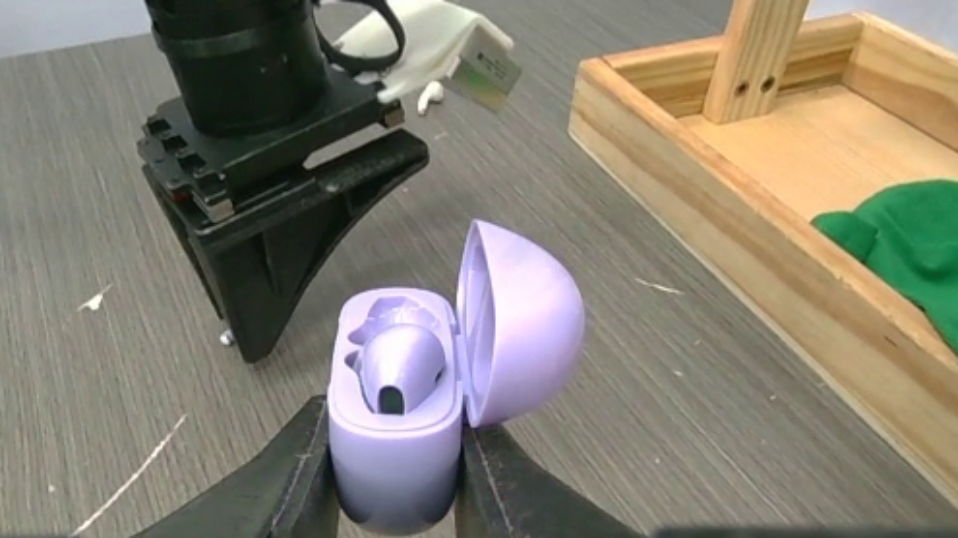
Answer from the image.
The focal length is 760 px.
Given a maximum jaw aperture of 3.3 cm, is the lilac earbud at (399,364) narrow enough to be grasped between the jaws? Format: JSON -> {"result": true}
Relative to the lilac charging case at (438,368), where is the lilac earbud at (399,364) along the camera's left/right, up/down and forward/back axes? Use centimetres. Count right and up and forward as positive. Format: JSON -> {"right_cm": -0.6, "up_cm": 0.1, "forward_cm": -0.5}
